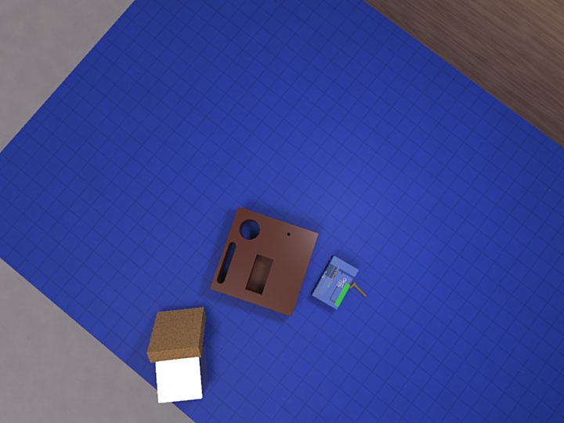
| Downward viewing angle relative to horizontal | 84° |
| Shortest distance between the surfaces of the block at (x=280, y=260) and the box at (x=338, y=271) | 2.6 cm |
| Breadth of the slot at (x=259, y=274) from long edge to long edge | 3.4 cm |
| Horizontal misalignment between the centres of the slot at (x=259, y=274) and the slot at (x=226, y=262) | 6.8 cm |
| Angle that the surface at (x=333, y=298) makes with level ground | 0° |
